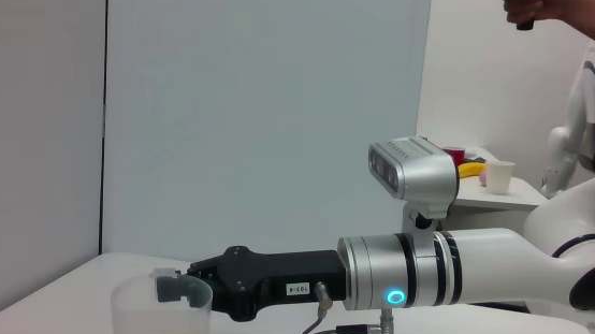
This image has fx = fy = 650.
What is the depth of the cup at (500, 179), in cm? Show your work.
Real span ≈ 8.9 cm
Edges: (500, 161), (500, 193)
Span in pixels = 193 - 161 = 32 px
Depth = focal length * real span / span in pixels = 650 * 8.9 / 32 = 180.8 cm
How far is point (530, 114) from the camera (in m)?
2.45
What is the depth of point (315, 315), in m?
0.72
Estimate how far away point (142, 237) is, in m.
0.89
